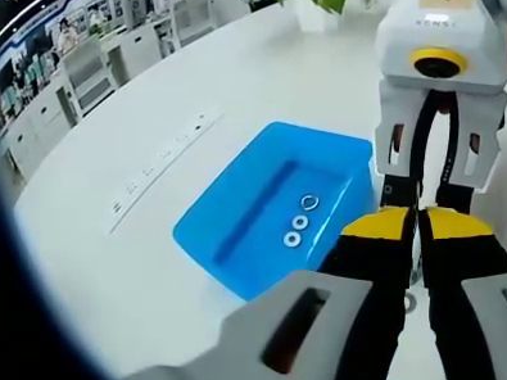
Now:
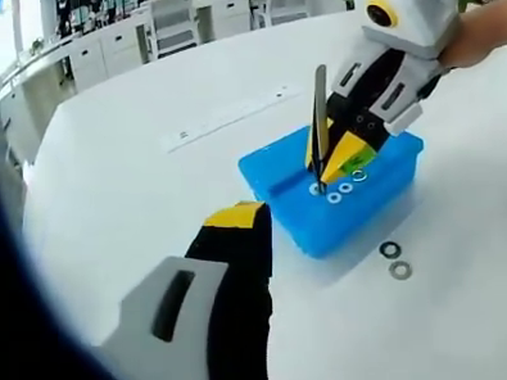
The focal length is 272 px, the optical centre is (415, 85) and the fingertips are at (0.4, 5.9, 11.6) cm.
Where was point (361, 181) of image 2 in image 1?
[313, 209]
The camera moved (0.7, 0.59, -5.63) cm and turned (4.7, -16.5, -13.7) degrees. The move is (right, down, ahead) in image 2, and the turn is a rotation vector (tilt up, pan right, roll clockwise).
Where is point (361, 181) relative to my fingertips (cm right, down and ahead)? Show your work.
Match in image 1: (313, 209)
Lens distortion: too large to triangulate
Estimated depth ≈ 29.0 cm
Right of the camera ≈ -6.1 cm
Down from the camera ≈ 10.9 cm
Offset = (right, down, depth) − fingertips = (-6.1, 10.9, 29.0) − (0.4, 5.9, 11.6) = (-6.5, 5.0, 17.4) cm
If I closed now, would that point be between the fingertips? no
